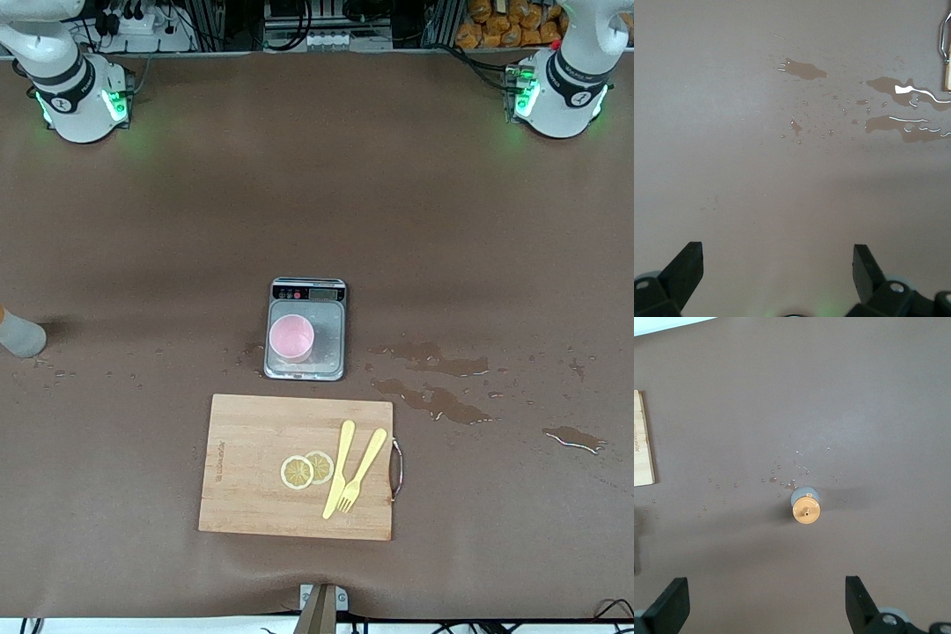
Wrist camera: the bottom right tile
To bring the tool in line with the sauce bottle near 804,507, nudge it right.
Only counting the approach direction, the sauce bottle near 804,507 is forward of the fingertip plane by 34.9 cm.
